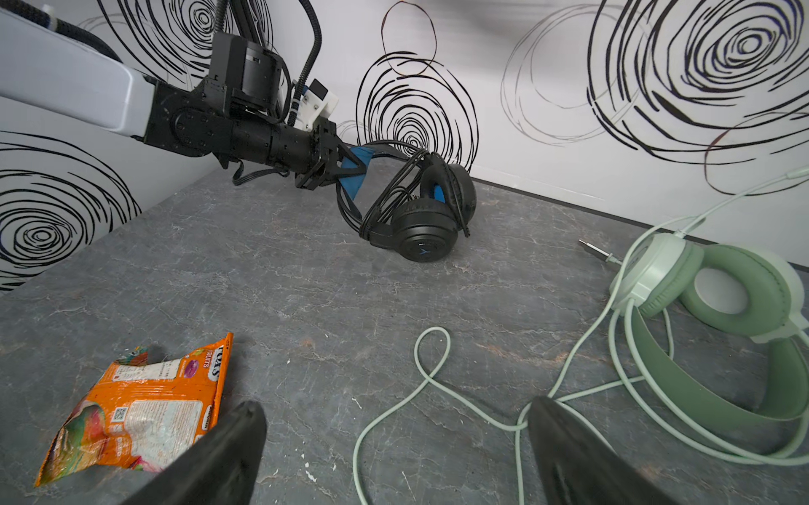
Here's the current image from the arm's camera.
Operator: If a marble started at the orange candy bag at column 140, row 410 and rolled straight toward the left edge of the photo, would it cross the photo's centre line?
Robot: No
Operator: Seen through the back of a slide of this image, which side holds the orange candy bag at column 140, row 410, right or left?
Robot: Right
